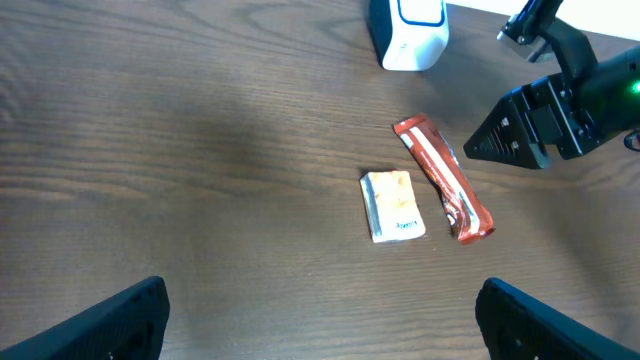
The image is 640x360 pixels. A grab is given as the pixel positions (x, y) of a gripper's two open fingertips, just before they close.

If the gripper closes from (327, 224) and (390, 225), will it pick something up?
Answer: No

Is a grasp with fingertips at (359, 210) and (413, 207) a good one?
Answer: Yes

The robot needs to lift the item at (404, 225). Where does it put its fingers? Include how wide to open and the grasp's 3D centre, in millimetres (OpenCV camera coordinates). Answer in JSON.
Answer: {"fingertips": [[355, 235], [427, 230]], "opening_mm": 87, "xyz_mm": [76, 57, 353]}

